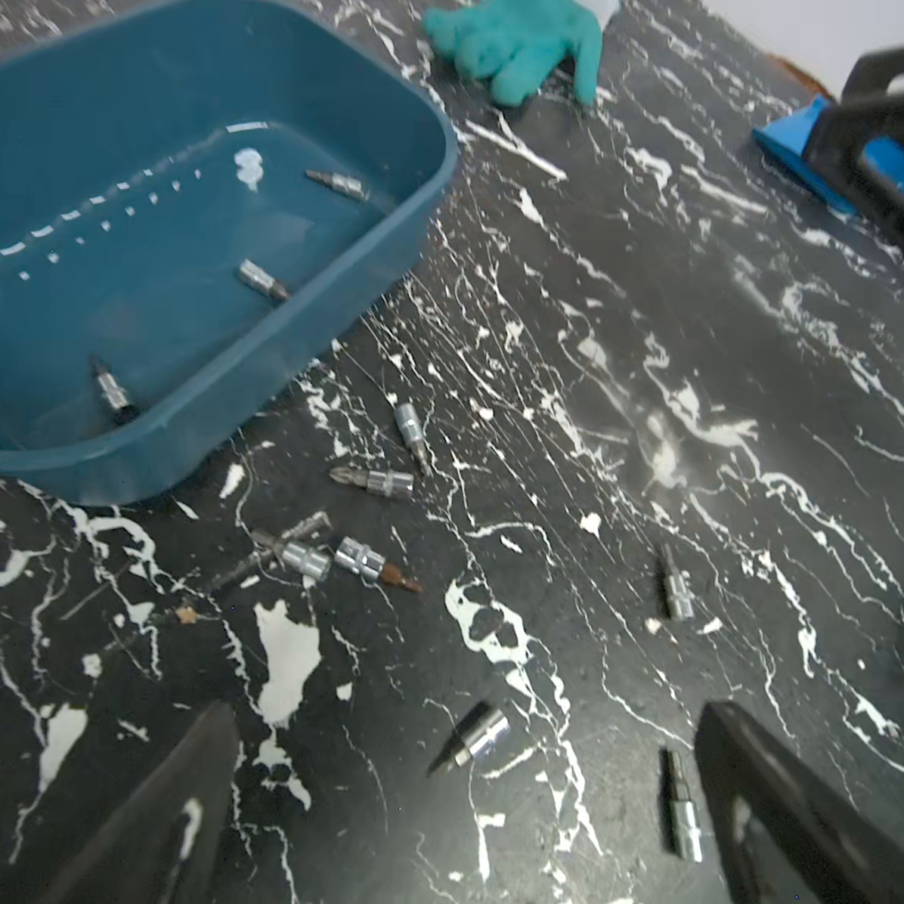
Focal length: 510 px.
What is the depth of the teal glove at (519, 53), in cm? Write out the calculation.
Physical size ≈ 13.0 cm
Edge pixels: (436, 53), (601, 53)
Size in pixels = 601 - 436 = 165 px
Depth = focal length × physical size / size in pixels = 510 × 13.0 / 165 = 40.2 cm
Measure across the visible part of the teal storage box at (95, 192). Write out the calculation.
Physical size ≈ 18.6 cm
Edge pixels: (42, 43), (194, 467)
Size in pixels = √((194 - 42)² + (467 - 43)²) = 450 px
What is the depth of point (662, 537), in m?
0.253
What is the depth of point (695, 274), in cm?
34.2
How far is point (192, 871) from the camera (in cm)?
8.1
